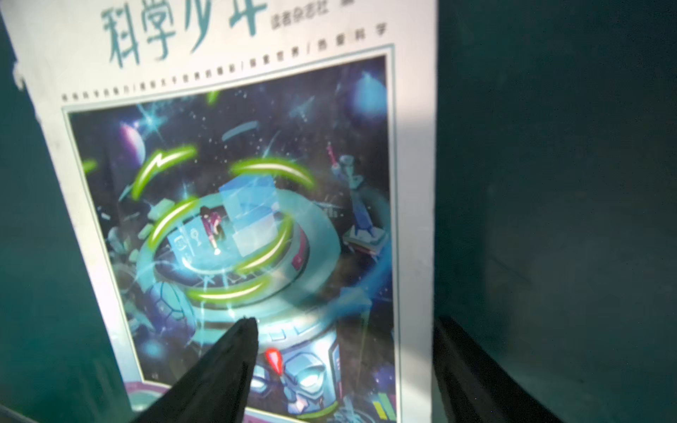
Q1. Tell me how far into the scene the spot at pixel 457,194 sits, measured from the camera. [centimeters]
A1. 8.6

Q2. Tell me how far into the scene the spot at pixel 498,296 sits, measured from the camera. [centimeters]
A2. 9.0

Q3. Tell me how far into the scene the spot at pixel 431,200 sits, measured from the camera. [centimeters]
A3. 8.5

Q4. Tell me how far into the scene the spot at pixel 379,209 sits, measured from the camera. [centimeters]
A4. 9.0

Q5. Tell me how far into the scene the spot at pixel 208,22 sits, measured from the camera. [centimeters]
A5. 8.8

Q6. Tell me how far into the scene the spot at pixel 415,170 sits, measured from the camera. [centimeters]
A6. 8.5

